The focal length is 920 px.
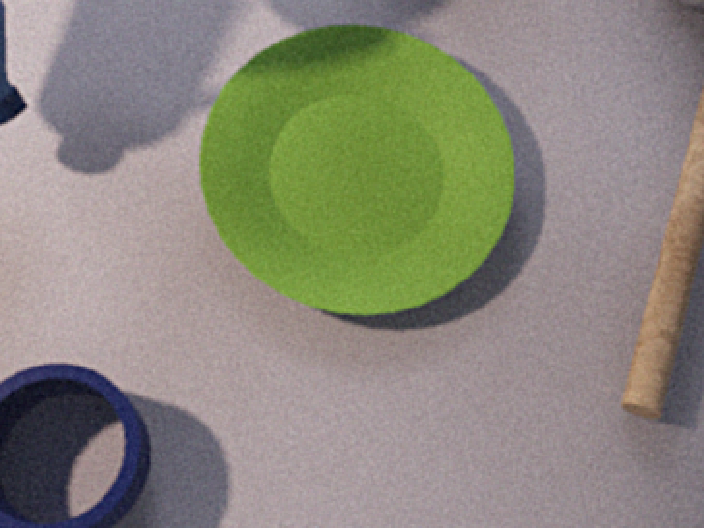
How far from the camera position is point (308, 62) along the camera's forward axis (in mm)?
620

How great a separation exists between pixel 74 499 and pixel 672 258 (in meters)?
0.392

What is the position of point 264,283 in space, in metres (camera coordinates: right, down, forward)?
(-0.055, 0.012, 0.585)

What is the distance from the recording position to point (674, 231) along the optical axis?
1.956 ft

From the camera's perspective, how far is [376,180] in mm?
609

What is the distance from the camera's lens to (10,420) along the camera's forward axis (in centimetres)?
53.7

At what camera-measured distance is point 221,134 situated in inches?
23.42

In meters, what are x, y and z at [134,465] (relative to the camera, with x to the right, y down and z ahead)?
(-0.115, 0.106, 0.499)

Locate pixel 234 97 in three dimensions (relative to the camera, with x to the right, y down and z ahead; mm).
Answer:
(-76, -108, 603)

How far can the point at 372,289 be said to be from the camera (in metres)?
0.574

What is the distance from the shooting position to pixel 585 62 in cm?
65.5

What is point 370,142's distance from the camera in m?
0.617

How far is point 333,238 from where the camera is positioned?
1.948ft
